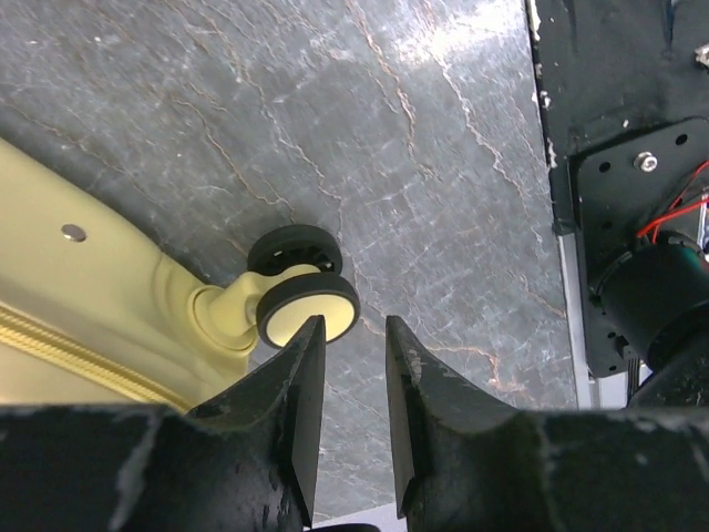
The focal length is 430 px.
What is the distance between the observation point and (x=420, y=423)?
67 mm

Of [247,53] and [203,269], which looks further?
[203,269]

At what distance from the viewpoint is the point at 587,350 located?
335 millimetres

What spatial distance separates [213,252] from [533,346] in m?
0.241

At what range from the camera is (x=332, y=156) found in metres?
0.228

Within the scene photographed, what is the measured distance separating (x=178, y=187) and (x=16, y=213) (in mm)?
72

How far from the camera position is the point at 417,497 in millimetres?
65

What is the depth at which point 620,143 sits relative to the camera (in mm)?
232

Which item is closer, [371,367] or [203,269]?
[203,269]

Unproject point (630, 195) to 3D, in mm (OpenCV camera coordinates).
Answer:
(159, -41, 253)

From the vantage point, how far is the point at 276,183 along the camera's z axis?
0.234m

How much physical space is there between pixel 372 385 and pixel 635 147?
237 mm

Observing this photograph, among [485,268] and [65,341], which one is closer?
[65,341]

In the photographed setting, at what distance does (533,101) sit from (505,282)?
118 mm

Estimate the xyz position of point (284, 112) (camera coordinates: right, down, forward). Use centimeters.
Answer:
(-3.8, -7.5, 21.2)

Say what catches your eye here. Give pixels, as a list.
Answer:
- small wheel (311, 311)

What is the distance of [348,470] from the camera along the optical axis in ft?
1.353

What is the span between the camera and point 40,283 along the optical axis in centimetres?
17.9
